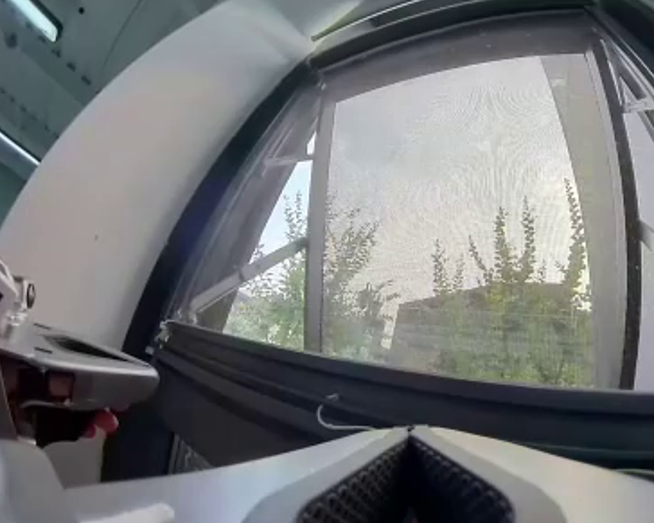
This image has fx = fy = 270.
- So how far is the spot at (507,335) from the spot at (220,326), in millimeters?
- 541 millimeters
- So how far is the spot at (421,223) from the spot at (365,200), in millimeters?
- 155 millimeters
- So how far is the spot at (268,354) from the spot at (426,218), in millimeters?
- 423 millimeters
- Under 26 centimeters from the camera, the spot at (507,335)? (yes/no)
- no
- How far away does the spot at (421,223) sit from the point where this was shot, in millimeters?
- 540 millimeters
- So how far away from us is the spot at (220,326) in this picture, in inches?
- 20.9 inches
